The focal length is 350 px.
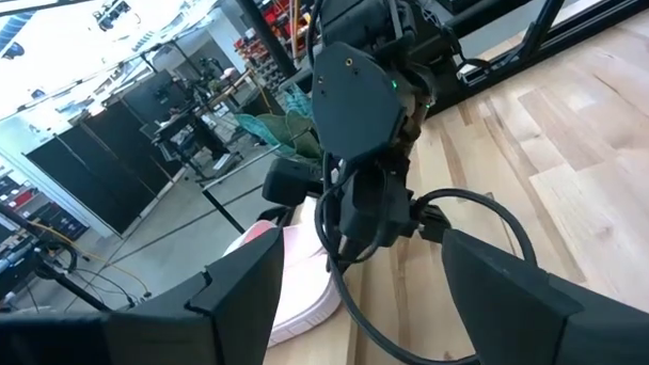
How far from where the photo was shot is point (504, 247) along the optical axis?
1.154 feet

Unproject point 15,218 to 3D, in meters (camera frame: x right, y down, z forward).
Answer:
(-2.170, 0.251, 2.457)

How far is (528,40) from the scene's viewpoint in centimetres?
56.9

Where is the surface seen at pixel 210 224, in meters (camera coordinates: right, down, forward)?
(-1.132, 0.421, 3.471)

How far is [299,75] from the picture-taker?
1.038 m

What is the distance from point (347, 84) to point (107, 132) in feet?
17.469

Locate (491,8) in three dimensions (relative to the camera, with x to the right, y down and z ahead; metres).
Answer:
(0.400, -0.418, 0.811)

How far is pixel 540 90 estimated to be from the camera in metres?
0.520

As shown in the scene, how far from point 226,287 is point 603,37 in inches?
27.16

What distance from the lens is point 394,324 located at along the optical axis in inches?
14.19

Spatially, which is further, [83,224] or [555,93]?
[83,224]

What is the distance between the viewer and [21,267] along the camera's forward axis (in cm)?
237.8

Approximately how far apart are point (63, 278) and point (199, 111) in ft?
8.371

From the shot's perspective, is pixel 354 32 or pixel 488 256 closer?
pixel 488 256

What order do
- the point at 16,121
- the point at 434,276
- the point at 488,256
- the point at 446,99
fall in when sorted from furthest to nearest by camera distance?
the point at 16,121 > the point at 446,99 > the point at 434,276 > the point at 488,256

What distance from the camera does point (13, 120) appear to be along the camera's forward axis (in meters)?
4.201

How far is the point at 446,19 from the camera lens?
2.830ft

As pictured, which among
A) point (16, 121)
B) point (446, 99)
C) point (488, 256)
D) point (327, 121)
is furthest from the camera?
point (16, 121)

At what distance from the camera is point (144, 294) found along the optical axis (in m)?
3.056

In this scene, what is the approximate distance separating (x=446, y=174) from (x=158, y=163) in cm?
519.1

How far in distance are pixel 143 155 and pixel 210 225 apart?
7.192 feet

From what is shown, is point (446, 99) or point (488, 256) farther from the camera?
point (446, 99)

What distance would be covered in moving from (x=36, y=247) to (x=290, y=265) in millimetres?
2811
